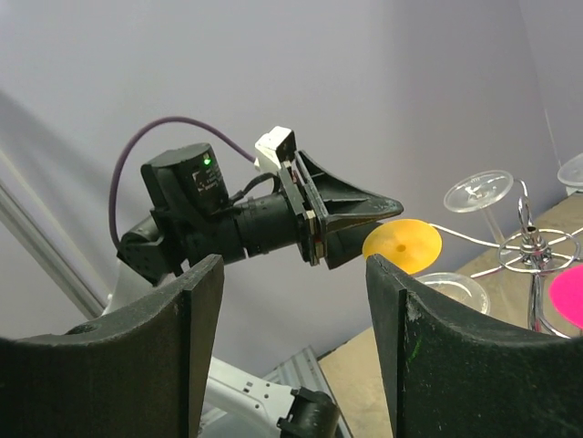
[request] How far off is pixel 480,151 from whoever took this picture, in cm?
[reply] about 79.9 cm
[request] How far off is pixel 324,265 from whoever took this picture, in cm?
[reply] about 78.5 cm
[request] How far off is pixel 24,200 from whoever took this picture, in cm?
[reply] about 64.8 cm
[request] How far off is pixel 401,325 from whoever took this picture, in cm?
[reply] about 10.0 cm
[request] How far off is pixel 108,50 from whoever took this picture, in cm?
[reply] about 62.3 cm
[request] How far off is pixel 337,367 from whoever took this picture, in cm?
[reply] about 73.5 cm
